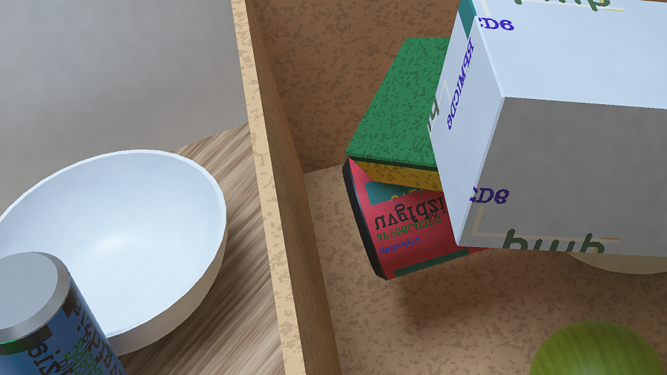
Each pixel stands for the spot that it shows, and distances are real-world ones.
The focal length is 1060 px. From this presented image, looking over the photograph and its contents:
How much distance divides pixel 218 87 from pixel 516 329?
0.270m

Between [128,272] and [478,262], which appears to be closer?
[478,262]

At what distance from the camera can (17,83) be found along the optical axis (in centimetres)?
66.6

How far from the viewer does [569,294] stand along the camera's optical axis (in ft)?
1.903

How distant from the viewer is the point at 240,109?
734 millimetres

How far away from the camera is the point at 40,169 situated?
28.05 inches

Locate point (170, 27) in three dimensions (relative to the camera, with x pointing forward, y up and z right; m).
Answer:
(0.676, 0.102, -0.104)

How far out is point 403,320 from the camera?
590 mm

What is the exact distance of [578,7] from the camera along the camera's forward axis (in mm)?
393

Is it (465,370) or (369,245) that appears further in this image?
(465,370)

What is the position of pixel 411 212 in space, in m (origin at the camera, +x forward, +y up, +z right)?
(0.509, -0.012, 0.037)

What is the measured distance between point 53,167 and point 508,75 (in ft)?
1.446

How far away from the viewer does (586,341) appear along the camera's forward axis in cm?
47.5

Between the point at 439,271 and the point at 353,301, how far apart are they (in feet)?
0.171

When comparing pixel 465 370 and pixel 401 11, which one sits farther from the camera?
pixel 401 11

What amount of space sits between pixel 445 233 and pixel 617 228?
13.7cm

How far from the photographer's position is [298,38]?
0.618 metres

